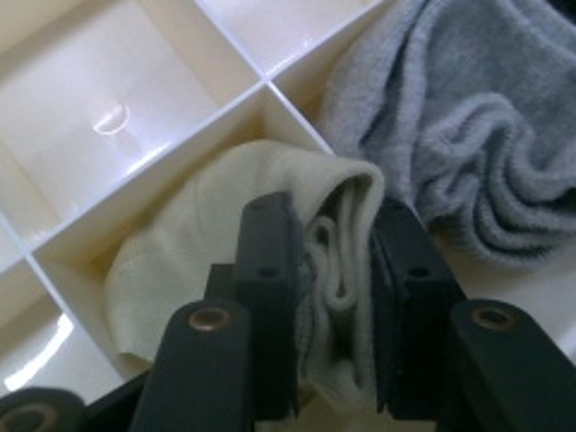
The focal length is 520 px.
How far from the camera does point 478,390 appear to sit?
61 mm

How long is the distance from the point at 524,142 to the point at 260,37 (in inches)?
3.48

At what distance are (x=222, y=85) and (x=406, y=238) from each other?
75 mm

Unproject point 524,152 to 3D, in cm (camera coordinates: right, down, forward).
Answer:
(4.3, -1.2, 9.6)

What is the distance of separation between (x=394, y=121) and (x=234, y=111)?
0.032 meters

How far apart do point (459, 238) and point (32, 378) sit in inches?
4.43

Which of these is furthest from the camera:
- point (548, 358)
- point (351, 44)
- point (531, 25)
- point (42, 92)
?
point (42, 92)

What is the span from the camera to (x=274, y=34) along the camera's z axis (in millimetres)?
157

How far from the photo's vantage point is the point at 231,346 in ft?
0.202

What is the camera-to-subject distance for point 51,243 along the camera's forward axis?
98 mm

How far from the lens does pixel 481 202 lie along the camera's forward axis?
0.100 m

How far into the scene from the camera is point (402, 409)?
0.078 meters

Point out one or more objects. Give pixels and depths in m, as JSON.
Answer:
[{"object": "grey sock", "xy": [498, 142], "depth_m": 0.100}, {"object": "rolled cream sock", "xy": [210, 224], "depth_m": 0.096}]

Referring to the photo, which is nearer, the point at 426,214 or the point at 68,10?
the point at 426,214

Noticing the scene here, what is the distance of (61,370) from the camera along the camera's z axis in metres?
0.137

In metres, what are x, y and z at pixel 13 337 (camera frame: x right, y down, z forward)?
(-0.073, 0.032, 0.135)

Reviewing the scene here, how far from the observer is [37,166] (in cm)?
14.2

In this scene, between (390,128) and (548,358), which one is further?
(390,128)
